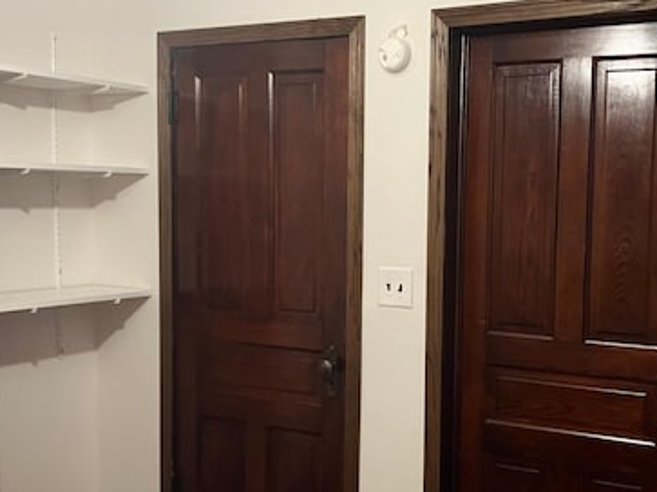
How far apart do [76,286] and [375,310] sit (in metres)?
1.30

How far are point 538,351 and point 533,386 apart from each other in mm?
117

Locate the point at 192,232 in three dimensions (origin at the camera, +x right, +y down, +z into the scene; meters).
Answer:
(-0.53, -0.05, 3.71)

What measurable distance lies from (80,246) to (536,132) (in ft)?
6.32

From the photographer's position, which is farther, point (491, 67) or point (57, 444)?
point (57, 444)

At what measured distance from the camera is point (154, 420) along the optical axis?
3814 millimetres

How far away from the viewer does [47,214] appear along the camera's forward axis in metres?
3.74

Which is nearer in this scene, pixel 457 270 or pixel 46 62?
pixel 457 270

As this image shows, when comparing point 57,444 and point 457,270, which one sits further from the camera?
point 57,444

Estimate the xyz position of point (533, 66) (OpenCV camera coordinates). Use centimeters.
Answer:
(66, -58, 300)

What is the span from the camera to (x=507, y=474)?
3064 mm

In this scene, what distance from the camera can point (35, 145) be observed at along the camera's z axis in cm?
369

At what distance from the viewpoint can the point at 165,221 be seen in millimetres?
3735

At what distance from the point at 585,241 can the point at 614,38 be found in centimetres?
62

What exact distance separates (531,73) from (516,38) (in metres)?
0.12

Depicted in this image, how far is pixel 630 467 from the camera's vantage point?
9.32 ft

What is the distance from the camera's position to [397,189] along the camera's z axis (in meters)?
3.18

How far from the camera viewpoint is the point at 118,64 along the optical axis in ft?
12.5

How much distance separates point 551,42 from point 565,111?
0.73 feet

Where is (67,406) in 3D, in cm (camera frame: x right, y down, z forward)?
(-105, 65, 386)

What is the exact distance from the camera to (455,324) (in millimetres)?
3153
